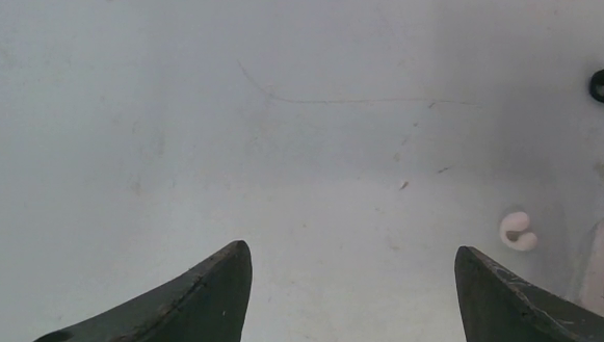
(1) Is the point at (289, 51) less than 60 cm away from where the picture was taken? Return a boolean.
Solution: true
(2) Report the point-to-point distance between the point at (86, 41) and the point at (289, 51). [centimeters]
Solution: approx. 13.4 cm
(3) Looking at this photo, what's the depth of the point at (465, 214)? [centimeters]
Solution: approx. 30.2 cm
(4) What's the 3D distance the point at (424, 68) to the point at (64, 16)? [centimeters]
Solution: approx. 24.7 cm
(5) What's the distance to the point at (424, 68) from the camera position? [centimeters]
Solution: approx. 32.2 cm
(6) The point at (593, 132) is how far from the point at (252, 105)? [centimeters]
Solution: approx. 25.3 cm
